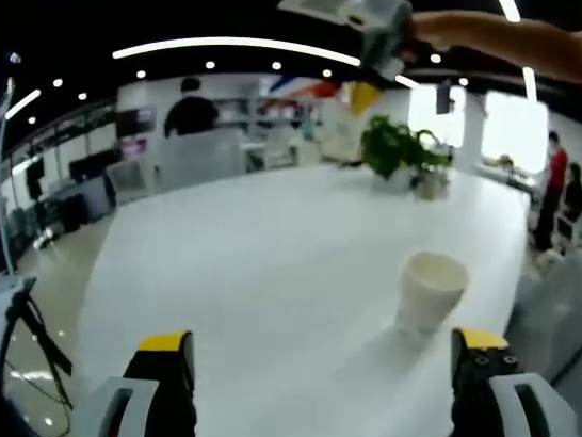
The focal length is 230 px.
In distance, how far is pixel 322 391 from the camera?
18.5 cm

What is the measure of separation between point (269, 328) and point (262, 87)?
579.9cm

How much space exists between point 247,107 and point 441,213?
17.289 ft

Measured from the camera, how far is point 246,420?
15.5 cm

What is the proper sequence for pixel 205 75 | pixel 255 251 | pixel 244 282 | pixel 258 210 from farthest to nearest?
1. pixel 205 75
2. pixel 258 210
3. pixel 255 251
4. pixel 244 282

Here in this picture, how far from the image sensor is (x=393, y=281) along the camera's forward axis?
346 mm

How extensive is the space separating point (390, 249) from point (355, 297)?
175 millimetres

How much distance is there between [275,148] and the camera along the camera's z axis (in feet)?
9.78

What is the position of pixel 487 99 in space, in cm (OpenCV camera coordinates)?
(432.4, -290.3, 316.6)

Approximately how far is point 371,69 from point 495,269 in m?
0.46

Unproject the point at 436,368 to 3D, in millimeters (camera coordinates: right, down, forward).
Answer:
(168, 176, 183)

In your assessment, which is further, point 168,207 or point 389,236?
point 168,207

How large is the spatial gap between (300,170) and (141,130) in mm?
2461

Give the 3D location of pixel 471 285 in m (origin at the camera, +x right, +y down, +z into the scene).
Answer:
(0.330, 0.118, 0.307)

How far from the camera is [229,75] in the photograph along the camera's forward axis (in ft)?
14.52

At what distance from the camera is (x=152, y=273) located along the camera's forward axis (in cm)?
39.1

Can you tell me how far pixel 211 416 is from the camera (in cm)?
15.5

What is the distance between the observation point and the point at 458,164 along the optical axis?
14.196 feet

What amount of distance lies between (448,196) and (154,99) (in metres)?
5.35

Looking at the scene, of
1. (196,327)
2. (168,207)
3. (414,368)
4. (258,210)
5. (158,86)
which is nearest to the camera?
(414,368)

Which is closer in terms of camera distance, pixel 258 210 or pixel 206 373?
pixel 206 373

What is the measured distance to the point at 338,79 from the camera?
5.66 meters

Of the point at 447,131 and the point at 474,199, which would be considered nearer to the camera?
the point at 474,199
